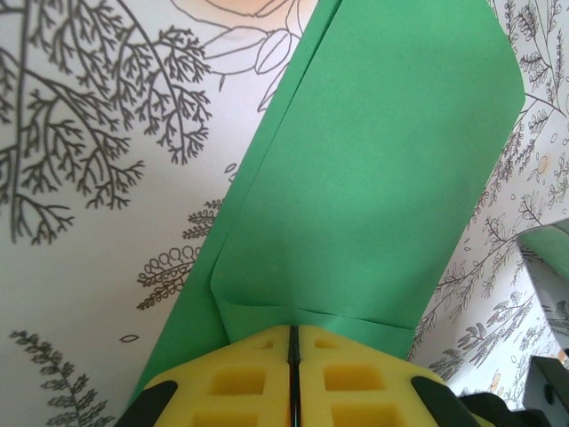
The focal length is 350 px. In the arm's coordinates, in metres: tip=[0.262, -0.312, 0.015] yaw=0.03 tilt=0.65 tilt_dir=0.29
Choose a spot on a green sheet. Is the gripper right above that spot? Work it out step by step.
Green sheet: at (378, 142)
Spot straight below the gripper: (290, 337)
Gap right in the image ≈ 0.030 m
Gap up in the image ≈ 0.051 m
Image right, in the arm's axes = (cos(yaw), sin(yaw)) = (cos(0.03), sin(0.03)) = (1.000, 0.030)
Image up, in the arm's axes = (-sin(yaw), cos(yaw)) = (-0.030, 1.000)
Move = gap right * image right + gap up * image up = 0.030 * (1.000, 0.030) + 0.051 * (-0.030, 1.000) = (0.028, 0.052) m
Goal = tip + move = (0.262, -0.312) + (0.028, 0.052) = (0.290, -0.260) m
Length of the move = sqrt(0.028^2 + 0.052^2) = 0.059 m
Lined up (within 0.02 m)? 0.059 >= 0.02, so no
